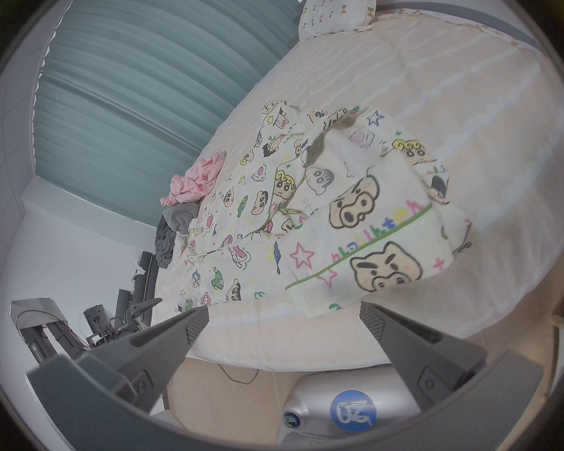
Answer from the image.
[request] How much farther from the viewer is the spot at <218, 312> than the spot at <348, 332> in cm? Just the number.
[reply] 13.9
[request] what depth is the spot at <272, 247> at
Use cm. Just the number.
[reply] 20.5
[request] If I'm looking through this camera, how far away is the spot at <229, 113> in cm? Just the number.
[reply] 130.1
